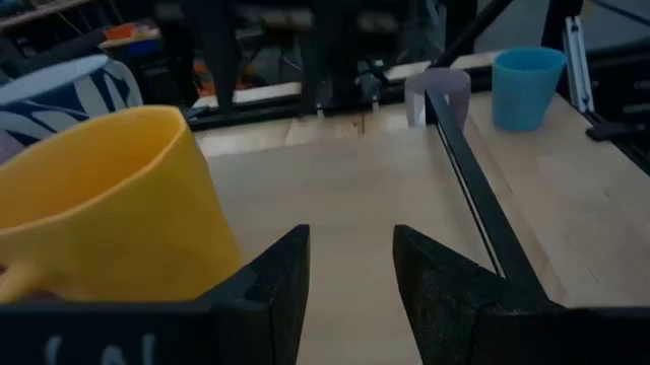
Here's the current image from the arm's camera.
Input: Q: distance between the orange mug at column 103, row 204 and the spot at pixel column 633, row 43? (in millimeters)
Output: Roughly 849 millimeters in a straight line.
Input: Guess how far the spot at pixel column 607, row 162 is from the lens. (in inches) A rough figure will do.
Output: Approximately 16 inches.
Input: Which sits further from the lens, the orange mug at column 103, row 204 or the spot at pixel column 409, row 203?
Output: The spot at pixel column 409, row 203.
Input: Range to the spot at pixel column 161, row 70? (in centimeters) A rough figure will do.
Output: Looks like 264 centimeters.
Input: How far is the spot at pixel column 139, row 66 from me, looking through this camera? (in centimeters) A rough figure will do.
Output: 271 centimeters from the camera.
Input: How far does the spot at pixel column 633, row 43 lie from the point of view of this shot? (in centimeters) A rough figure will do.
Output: I'd estimate 60 centimeters.
